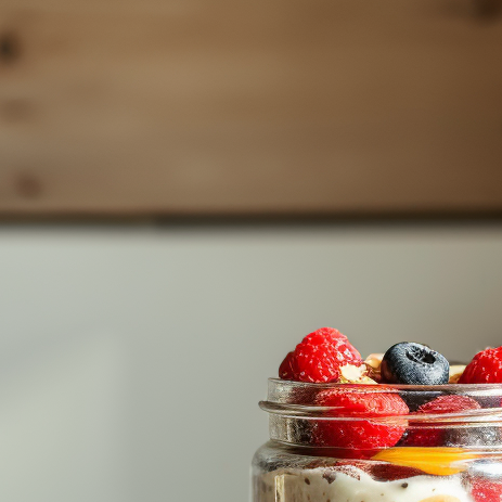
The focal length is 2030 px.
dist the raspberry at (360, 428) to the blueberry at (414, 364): 2.2 cm
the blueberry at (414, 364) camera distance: 50.5 cm
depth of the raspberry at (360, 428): 49.8 cm
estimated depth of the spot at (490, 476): 50.1 cm
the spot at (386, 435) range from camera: 49.8 cm
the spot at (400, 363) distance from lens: 50.6 cm
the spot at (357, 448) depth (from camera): 50.0 cm
